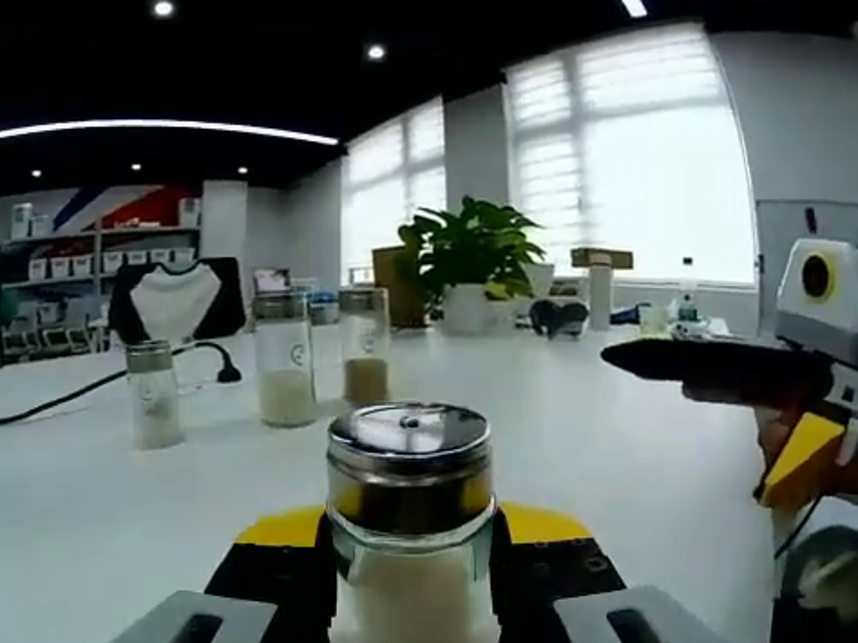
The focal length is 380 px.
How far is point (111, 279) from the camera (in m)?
3.479
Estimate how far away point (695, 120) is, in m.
1.527
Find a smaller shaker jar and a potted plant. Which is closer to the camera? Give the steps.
Smaller shaker jar: at (152, 379), depth ≈ 25.6 cm
Potted plant: at (466, 258), depth ≈ 94.1 cm
Depths: 25.6 < 94.1
Answer: smaller shaker jar
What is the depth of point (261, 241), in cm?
491.3
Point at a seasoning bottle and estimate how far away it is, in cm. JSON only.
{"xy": [281, 312], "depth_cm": 31.7}
